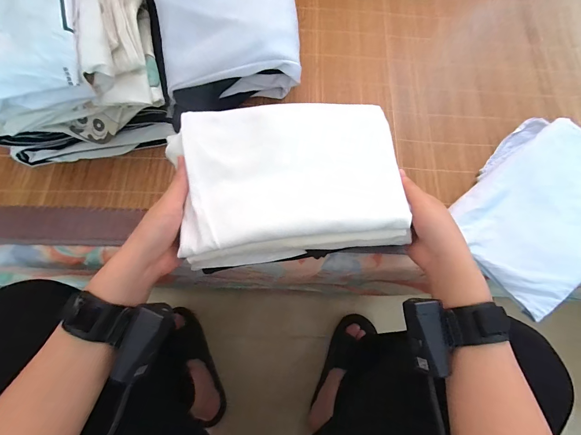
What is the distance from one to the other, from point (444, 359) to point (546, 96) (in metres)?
0.509

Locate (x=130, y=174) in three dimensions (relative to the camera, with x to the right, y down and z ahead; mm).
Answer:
(-236, -64, 426)

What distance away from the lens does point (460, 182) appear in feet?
1.449

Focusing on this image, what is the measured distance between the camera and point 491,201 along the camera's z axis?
0.405m

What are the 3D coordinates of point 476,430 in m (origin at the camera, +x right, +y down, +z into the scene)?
(0.165, 0.190, 0.256)

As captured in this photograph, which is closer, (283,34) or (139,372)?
(139,372)

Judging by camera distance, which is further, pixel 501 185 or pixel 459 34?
pixel 459 34

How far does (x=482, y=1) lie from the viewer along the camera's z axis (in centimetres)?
55.7

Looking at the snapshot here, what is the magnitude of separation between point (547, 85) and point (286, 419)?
0.820m

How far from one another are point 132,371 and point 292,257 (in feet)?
0.637

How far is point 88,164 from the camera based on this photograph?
42.4 centimetres

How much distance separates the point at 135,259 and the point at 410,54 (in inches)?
21.58

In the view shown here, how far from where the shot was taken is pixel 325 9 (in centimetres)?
53.0

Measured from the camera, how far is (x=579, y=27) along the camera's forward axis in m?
0.555

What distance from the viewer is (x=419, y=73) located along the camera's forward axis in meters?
0.505

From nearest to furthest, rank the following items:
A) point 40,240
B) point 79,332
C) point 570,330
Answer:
point 79,332 < point 40,240 < point 570,330

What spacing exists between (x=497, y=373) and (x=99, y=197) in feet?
1.658

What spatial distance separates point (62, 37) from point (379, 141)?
0.349 meters

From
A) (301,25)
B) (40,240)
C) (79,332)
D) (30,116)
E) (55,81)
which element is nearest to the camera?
(79,332)

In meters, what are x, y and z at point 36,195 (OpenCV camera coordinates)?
(-0.360, -0.031, 0.410)

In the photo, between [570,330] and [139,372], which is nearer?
[139,372]

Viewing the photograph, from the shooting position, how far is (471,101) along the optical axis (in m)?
0.493

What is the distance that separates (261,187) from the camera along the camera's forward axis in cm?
30.9
